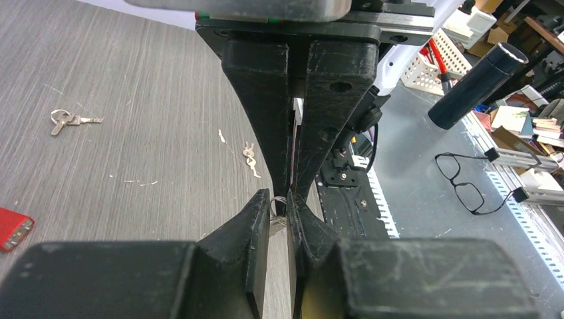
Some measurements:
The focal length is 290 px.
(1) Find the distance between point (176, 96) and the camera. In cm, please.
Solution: 47.5
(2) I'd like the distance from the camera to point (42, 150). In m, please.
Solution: 0.346
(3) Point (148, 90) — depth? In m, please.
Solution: 0.463
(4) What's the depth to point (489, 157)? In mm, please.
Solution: 702
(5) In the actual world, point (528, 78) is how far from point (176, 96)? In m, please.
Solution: 3.553
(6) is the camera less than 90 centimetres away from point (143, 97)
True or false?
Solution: True.
